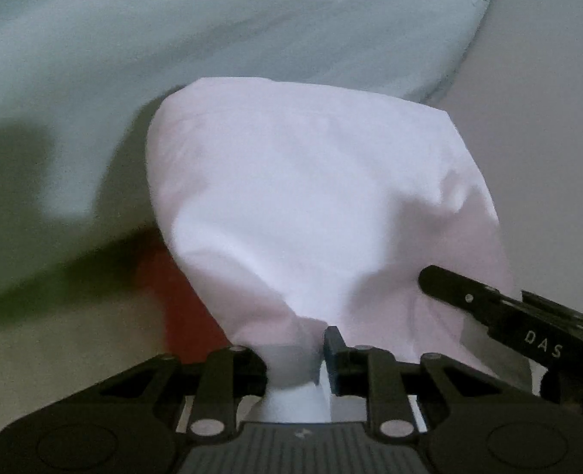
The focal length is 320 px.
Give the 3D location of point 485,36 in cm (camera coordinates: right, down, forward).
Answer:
(23.3, -25.1, 28.6)

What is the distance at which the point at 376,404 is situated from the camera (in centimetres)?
6.6

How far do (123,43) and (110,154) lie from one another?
0.297 ft

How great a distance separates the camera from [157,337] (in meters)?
0.286

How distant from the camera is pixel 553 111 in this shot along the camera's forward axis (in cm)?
24.6

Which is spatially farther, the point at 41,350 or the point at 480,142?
the point at 480,142

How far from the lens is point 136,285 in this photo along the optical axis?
30.9 centimetres

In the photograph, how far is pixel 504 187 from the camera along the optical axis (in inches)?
11.79

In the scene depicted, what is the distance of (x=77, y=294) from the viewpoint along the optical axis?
11.06 inches

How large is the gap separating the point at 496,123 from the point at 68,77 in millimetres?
397

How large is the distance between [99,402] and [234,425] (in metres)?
0.035

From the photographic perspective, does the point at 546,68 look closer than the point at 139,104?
No

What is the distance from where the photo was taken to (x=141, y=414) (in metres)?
0.059

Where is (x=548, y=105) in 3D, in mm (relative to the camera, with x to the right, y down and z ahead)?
(278, -151, 249)

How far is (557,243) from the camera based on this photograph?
26.0 cm

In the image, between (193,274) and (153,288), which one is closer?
(193,274)

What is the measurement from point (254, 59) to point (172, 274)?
0.216m
